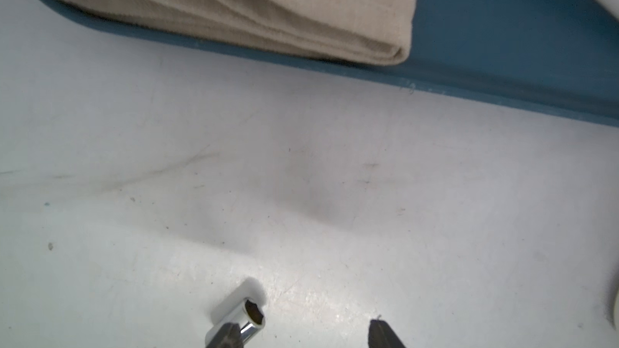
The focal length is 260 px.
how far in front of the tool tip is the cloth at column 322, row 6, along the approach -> Around 32 mm to go.
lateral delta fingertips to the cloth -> 8 mm right.
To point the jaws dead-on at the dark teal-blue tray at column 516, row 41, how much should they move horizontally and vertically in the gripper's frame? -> Go 97 mm right and 89 mm up.
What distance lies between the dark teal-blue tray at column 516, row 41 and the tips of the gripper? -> Estimated at 147 mm.
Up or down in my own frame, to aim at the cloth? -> Up.
